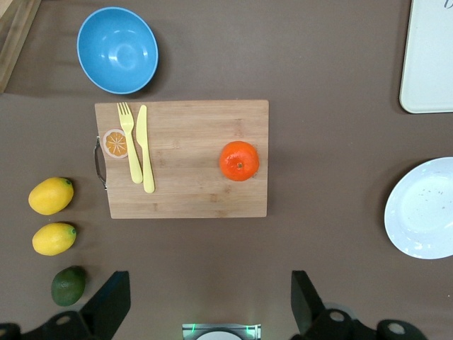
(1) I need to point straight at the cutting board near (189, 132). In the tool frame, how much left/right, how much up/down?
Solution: left by 66 mm; up by 107 mm
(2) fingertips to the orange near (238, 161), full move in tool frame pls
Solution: right by 26 mm; up by 55 mm; forward by 325 mm
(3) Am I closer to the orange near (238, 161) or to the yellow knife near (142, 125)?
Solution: the orange
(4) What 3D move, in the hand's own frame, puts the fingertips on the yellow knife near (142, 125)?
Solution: left by 154 mm; up by 121 mm; forward by 368 mm
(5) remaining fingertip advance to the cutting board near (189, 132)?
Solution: 373 mm
